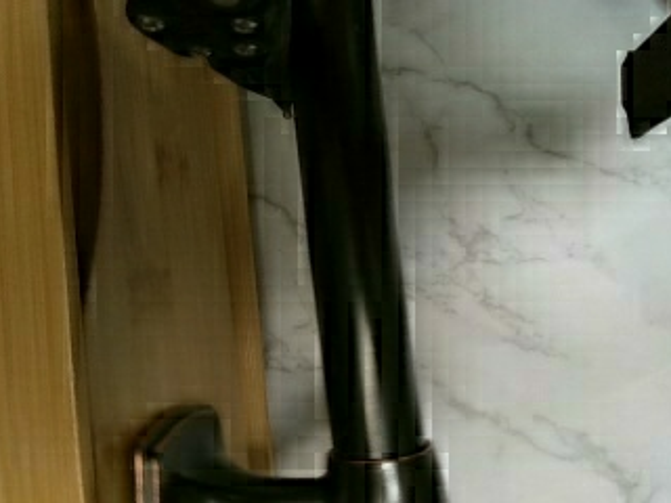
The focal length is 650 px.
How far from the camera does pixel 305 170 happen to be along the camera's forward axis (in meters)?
0.151

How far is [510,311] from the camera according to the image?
22.7 cm

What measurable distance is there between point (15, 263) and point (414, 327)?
14.9cm

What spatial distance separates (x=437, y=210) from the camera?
0.761 ft

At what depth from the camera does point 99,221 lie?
0.434 ft

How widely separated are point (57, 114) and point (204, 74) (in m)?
0.098

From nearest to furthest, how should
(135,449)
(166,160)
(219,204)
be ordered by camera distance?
(135,449)
(166,160)
(219,204)

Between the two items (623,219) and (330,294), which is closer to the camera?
(330,294)

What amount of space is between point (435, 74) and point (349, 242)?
11.3 centimetres

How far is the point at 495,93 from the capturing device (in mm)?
230

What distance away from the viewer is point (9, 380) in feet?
0.362

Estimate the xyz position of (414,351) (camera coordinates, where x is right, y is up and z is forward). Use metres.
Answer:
(0.028, -0.036, 0.232)

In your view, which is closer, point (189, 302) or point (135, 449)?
point (135, 449)

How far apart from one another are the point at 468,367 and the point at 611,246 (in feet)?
0.211

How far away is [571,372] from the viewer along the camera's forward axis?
0.734 ft

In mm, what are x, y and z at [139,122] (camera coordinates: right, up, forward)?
(-48, 31, 157)

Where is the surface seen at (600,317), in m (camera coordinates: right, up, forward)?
(0.091, -0.023, 0.223)

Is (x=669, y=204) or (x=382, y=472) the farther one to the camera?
(x=669, y=204)

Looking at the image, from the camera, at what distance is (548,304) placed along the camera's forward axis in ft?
0.740

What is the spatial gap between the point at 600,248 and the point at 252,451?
136 millimetres

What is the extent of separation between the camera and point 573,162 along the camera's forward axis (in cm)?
22.6

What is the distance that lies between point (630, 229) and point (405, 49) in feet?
0.331

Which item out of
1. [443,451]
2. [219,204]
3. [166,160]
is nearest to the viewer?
[166,160]
